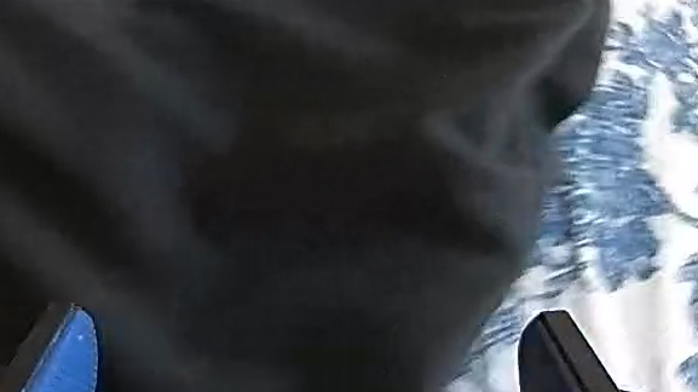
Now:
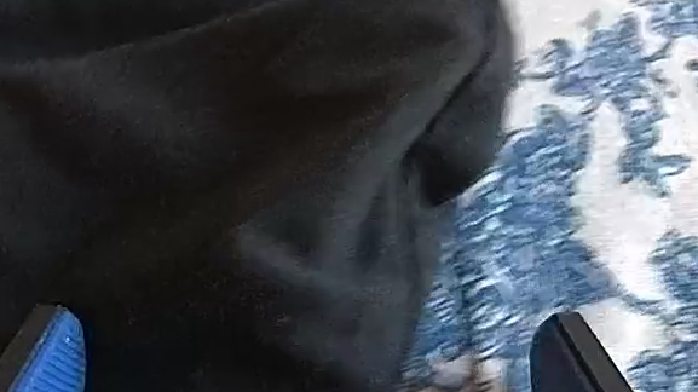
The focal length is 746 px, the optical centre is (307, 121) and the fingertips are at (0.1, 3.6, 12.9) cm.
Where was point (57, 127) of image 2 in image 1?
[244, 38]
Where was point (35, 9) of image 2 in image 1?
out of view
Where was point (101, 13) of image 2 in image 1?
out of view
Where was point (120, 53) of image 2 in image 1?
out of view
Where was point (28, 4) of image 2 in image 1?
out of view
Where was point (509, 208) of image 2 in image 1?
[593, 141]
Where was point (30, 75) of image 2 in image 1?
out of view
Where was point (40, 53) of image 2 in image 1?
out of view
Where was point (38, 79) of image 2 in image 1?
[213, 2]
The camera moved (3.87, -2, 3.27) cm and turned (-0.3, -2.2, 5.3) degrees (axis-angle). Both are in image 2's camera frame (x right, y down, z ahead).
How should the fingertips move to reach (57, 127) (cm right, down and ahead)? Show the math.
Match in image 1: (244, 38)
Lens distortion: small
Without the rotation = (244, 38) rotated by (0.3, 2.2, -5.3) degrees = (265, 39)
Disparity in x = 265 - 57 = 208 px
Pixels from centre = 265 - 307 = -42 px
Depth = (focal length * move right - pixels from centre * move ahead) / disparity = (746 * 3.87 - (-42) * 3.27) / 208 = (2887.02 - (-137.34)) / 208 = 3024.36 / 208 = 14.5 cm
Right of the camera ≈ -5.1 cm
Down from the camera ≈ 0.1 cm
From the fingertips = (right, down, depth) - fingertips = (-5.1, 0.1, 14.5) - (0.1, 3.6, 12.9) = (-5.2, -3.5, 1.6) cm
Between the fingers? no
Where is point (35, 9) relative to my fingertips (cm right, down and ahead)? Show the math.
Match in image 1: out of view, so can't triangulate
Depth by eye ≈ 16.1 cm
Right of the camera ≈ -6.2 cm
Down from the camera ≈ -2.6 cm
From the fingertips = (right, down, depth) - fingertips = (-6.2, -2.6, 16.1) - (0.1, 3.6, 12.9) = (-6.3, -6.2, 3.2) cm
Between the fingers? no
